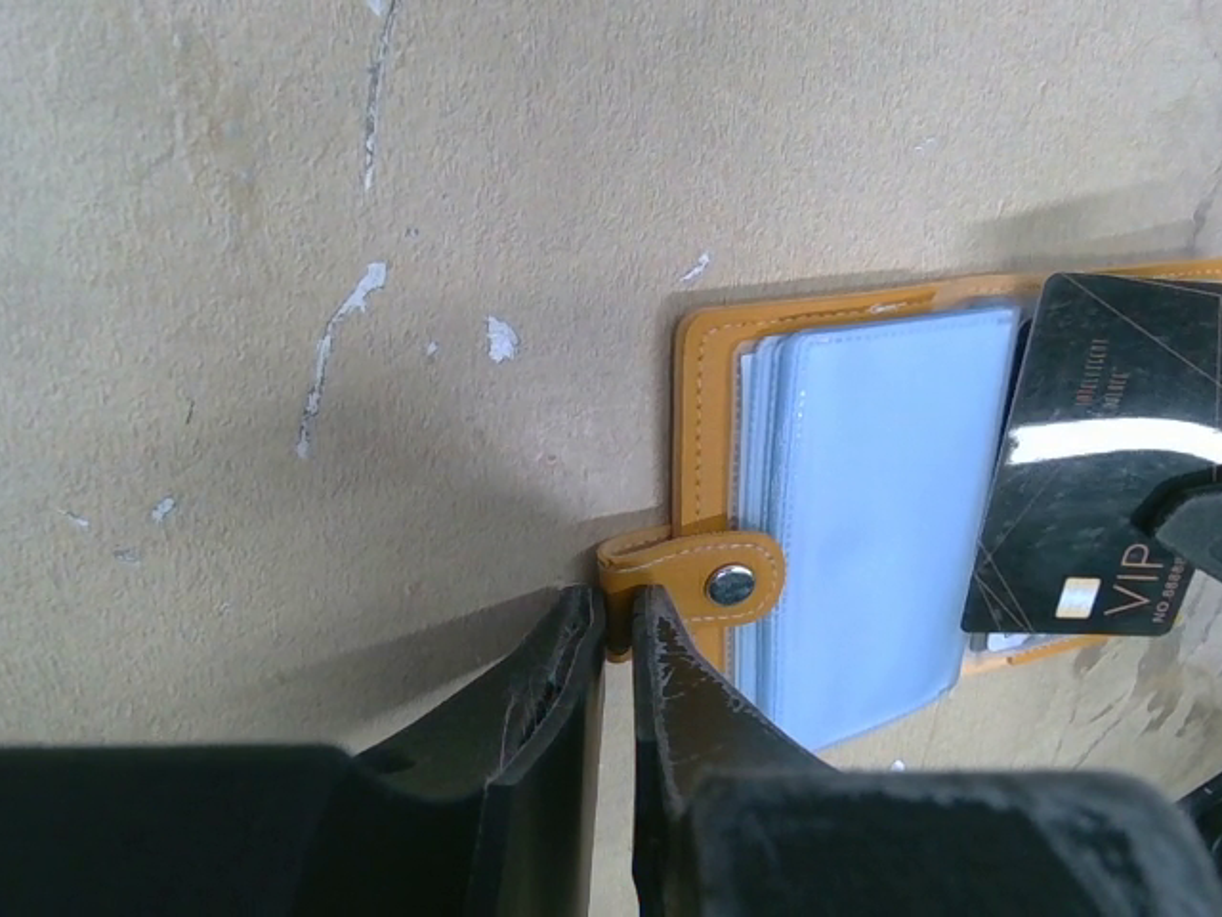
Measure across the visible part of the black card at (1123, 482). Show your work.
Real span ≈ 8.2 cm
Endpoints: (1086, 632), (1173, 282)
Span in the image = √((1173 − 1086)² + (632 − 282)²) = 361 px
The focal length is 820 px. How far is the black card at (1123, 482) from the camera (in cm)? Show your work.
Distance from the camera = focal length × real span / span in the image = 820 × 8.2 / 361 = 18.6 cm
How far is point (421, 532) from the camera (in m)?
0.133
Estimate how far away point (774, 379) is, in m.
0.145
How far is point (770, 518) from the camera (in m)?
0.154
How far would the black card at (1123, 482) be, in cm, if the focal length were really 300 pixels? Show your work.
Distance from the camera = focal length × real span / span in the image = 300 × 8.2 / 361 = 6.8 cm
